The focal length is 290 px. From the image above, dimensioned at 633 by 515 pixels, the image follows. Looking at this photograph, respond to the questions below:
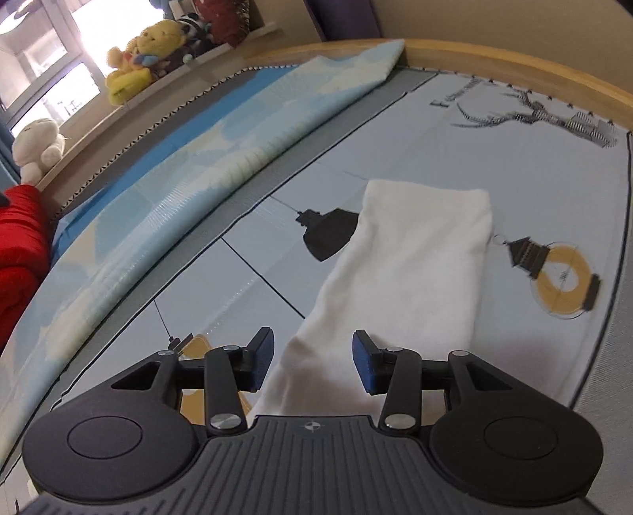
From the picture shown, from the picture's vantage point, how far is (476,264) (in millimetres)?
177

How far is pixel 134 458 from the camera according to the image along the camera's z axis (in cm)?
4.0

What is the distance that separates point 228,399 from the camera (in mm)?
65

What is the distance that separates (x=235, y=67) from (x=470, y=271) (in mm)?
1064

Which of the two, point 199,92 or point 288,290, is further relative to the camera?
point 199,92

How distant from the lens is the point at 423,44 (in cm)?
39.4

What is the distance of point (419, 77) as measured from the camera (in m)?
0.39

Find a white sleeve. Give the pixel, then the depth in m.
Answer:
(415, 254), 0.200 m

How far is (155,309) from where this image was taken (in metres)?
0.26

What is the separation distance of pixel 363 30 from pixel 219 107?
21.25 inches

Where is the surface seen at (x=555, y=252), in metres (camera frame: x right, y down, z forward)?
(0.170, -0.010, 0.157)

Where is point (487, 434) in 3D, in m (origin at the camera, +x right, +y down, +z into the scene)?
(0.037, 0.035, 0.047)

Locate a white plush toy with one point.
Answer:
(38,147)

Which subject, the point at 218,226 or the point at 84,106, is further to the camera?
the point at 84,106

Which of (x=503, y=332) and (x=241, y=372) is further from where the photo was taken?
(x=503, y=332)

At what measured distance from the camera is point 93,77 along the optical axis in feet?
3.61

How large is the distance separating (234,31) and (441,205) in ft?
3.36

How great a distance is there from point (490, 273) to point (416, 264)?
0.05 m

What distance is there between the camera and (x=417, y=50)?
39.9 cm
